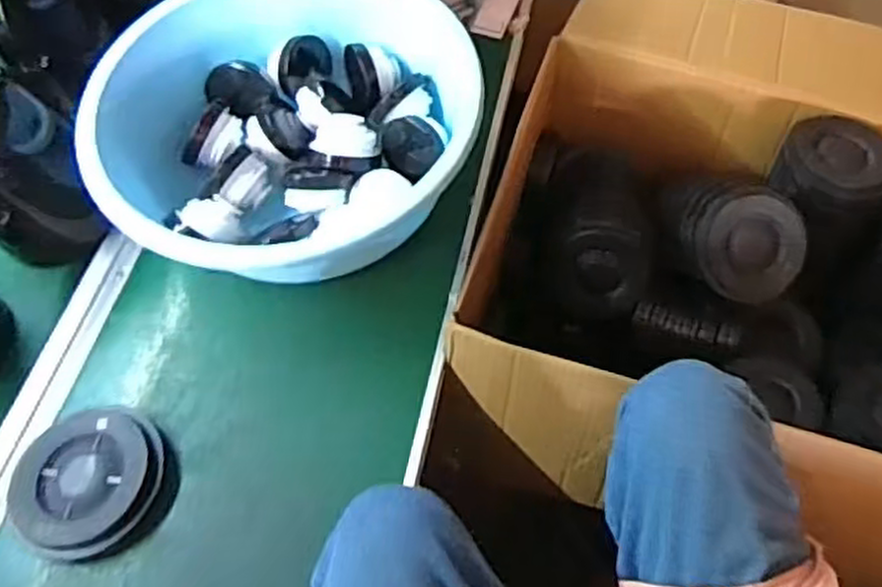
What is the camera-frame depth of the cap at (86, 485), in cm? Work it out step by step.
Opposite edges: (8, 485), (163, 485)
Real size across the view ~ 13.0 cm
Apparent size = 163 - 8 = 155 px
Focal length ~ 750 px
Distance from the camera = focal length * real size / apparent size = 750 * 13.0 / 155 = 62.9 cm
